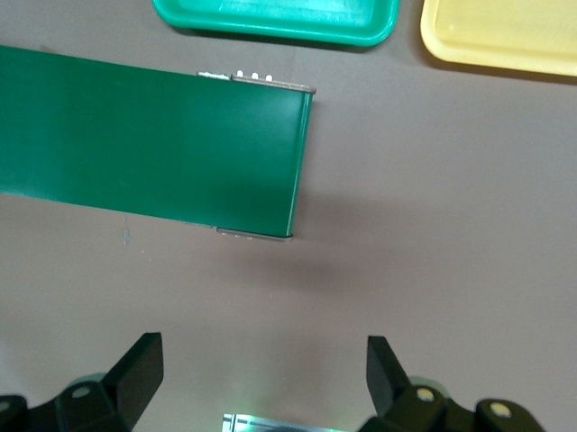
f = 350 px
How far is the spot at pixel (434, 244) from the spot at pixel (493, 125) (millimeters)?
155 mm

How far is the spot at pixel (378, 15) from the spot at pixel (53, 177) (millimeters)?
381 mm

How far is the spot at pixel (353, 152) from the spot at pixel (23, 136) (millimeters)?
352 mm

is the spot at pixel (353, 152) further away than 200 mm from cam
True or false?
True

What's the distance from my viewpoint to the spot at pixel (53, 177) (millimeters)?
362 mm

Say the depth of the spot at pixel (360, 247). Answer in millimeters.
446 mm

